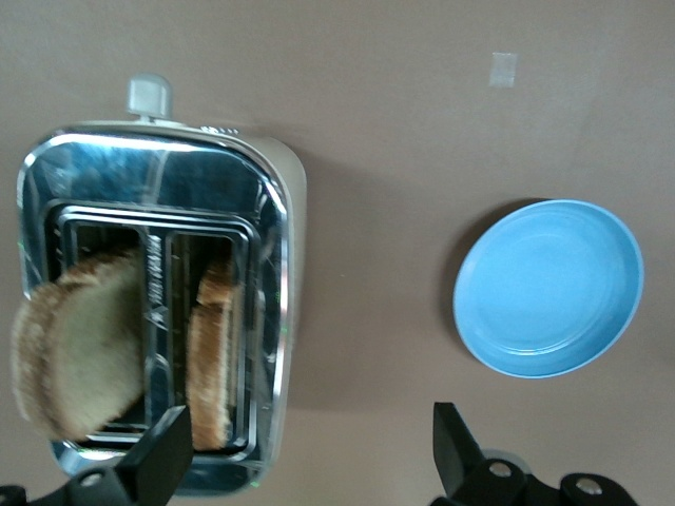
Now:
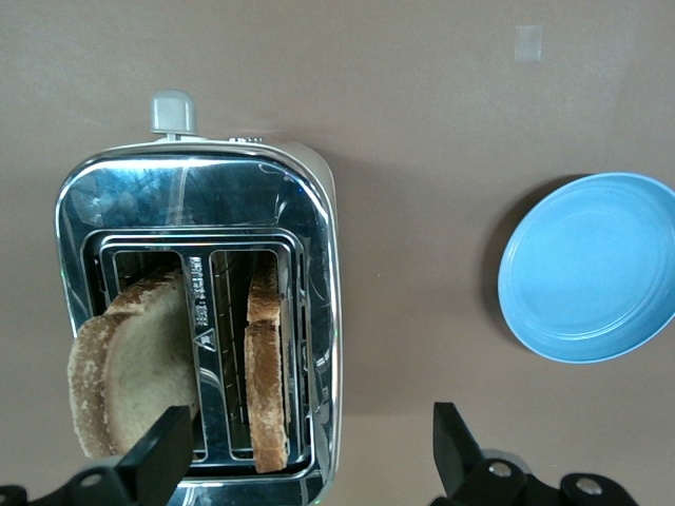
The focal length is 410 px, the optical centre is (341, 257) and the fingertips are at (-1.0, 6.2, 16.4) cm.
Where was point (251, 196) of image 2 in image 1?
[213, 184]
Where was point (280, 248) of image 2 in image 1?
[236, 236]
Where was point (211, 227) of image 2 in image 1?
[172, 209]
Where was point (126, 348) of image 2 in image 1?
[75, 317]
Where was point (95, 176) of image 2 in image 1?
[63, 148]
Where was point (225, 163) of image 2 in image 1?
[192, 150]
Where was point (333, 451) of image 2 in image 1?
[275, 439]
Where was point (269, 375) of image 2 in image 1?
[211, 354]
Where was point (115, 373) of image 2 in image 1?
[61, 340]
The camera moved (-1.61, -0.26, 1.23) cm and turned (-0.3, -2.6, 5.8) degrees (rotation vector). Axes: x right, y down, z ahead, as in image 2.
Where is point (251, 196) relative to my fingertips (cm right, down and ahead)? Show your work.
In image 1: (213, 184)
Lens distortion: small
Corrected for the turn = (213, 184) rotated by (0.3, 2.6, -5.8) degrees = (226, 195)
Parallax in x = 226 - 251 = -25 px
Pixels from centre = 226 - 341 = -115 px
Depth = (focal length * move right - pixels from centre * move ahead) / parallax = (410 * (-1.61) - (-115) * 1.23) / (-25) = (-660.1 - (-141.45)) / (-25) = -518.65 / (-25) = 20.7 cm
Right of the camera = (x - centre x) * depth / focal length = (251 - 341) * 20.7 / 410 = -4.5 cm
Down from the camera = (y - centre y) * depth / focal length = (196 - 257) * 20.7 / 410 = -3.1 cm
Offset = (right, down, depth) - fingertips = (-4.5, -3.1, 20.7) - (-1.0, 6.2, 16.4) = (-3.5, -9.3, 4.3) cm
Would the fingertips close on that exact spot? no
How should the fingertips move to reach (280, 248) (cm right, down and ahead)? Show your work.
In image 1: (236, 236)
Lens distortion: small
Corrected for the turn = (236, 236) rotated by (0.3, 2.6, -5.8) degrees = (254, 244)
Parallax in x = 254 - 280 = -26 px
Pixels from centre = 254 - 341 = -87 px
Depth = (focal length * move right - pixels from centre * move ahead) / parallax = (410 * (-1.61) - (-87) * 1.23) / (-26) = (-660.1 - (-107.01)) / (-26) = -553.09 / (-26) = 21.3 cm
Right of the camera = (x - centre x) * depth / focal length = (280 - 341) * 21.3 / 410 = -3.2 cm
Down from the camera = (y - centre y) * depth / focal length = (248 - 257) * 21.3 / 410 = -0.5 cm
Offset = (right, down, depth) - fingertips = (-3.2, -0.5, 21.3) - (-1.0, 6.2, 16.4) = (-2.2, -6.7, 4.9) cm
Would the fingertips close on that exact spot? no
